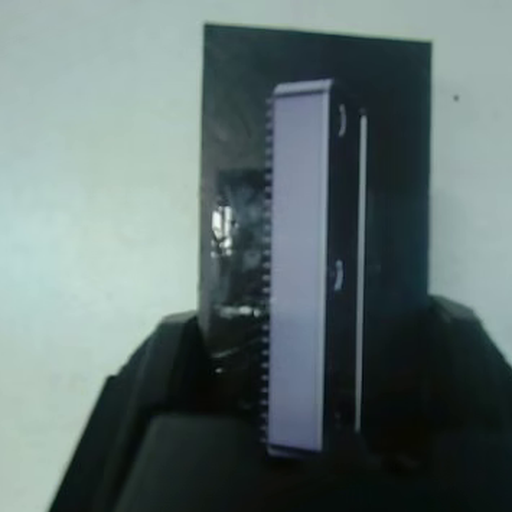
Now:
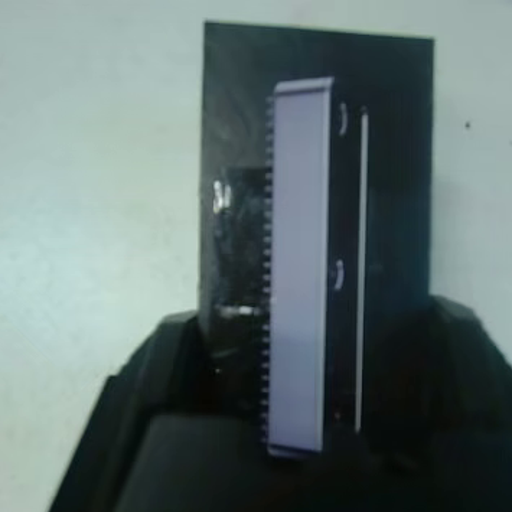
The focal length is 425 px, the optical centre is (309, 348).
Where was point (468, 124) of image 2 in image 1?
[456, 97]
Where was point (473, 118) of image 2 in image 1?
[456, 92]
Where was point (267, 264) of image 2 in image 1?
moved
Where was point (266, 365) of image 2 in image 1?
moved
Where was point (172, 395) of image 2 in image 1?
on the gripper
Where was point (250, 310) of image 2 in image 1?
moved
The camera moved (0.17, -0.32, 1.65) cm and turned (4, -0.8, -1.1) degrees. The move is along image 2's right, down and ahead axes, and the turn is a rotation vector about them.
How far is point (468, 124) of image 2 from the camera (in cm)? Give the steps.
Same point in image 1: (456, 97)
Lens distortion: small
Corrected for the turn = (456, 97) rotated by (-4, 0.8, 1.1) degrees = (461, 137)
Parallax in y = 137 - 124 = 13 px
Pixels from centre = 137 - 348 = -211 px
Depth = (focal length × move down - pixels from centre × move ahead) / parallax = (425 × (-0.32) - (-211) × 1.65) / 13 = (-136 - (-348.15)) / 13 = 212.15 / 13 = 16.3 cm
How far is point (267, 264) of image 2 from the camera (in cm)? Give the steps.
Same point in image 1: it moved, so can't triangulate
Depth by eye ≈ 9.7 cm
